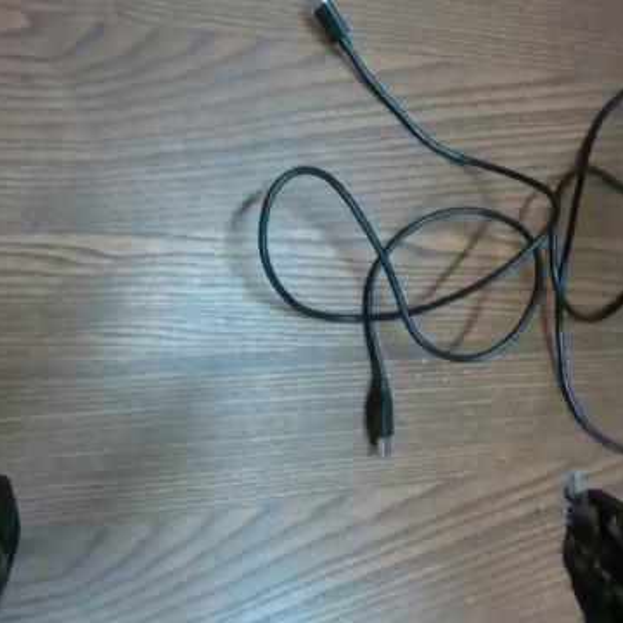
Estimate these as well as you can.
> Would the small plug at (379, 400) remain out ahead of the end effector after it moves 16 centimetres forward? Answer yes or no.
Yes.
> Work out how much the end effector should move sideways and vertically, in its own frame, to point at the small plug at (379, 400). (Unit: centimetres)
Right 5.1 centimetres; down 13.3 centimetres.
